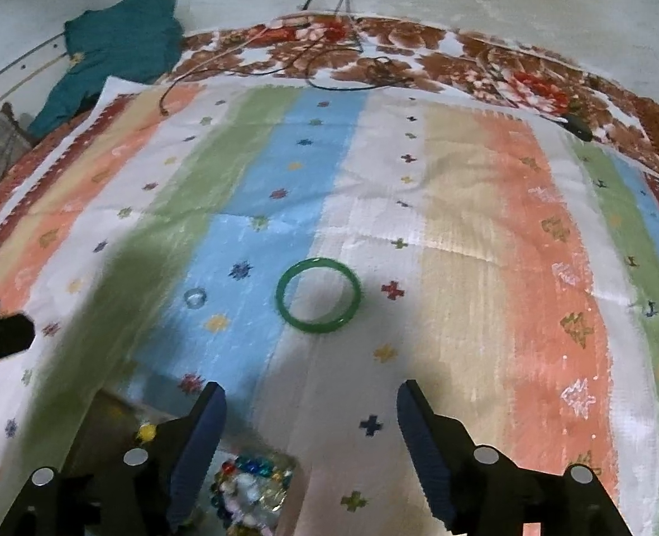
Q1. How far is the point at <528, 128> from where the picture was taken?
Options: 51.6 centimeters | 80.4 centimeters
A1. 51.6 centimeters

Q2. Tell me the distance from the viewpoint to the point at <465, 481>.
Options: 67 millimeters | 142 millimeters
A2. 67 millimeters

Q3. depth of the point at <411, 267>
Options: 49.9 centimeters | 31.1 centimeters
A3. 31.1 centimeters

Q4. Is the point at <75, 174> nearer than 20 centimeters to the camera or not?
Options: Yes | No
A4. No

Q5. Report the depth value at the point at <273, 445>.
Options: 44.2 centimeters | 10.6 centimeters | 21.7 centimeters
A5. 21.7 centimeters

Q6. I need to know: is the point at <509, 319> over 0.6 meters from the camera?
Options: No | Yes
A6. No

